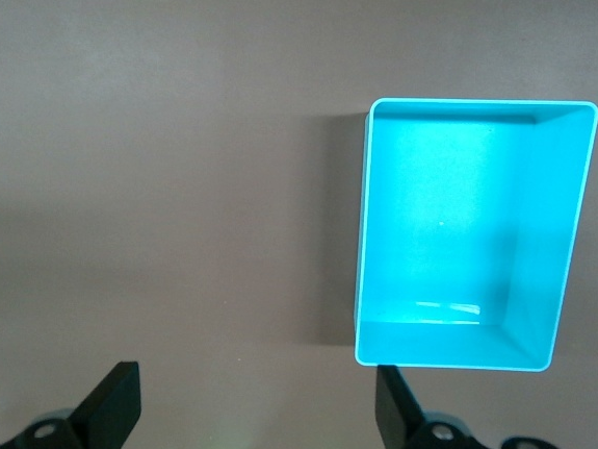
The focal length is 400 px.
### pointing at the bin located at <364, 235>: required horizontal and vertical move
101 millimeters to the right, 14 millimeters up

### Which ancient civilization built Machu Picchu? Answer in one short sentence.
The Inca built Machu Picchu.

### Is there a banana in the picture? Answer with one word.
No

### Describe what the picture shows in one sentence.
An empty bright blue rectangular bin sits on a plain grey-brown surface, with two black gripper fingers at the bottom edge.

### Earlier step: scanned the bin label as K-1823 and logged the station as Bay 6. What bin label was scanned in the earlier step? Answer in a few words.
K-1823

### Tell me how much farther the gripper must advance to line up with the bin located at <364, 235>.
301 millimeters

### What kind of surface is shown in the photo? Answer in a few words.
A plain grey-brown surface

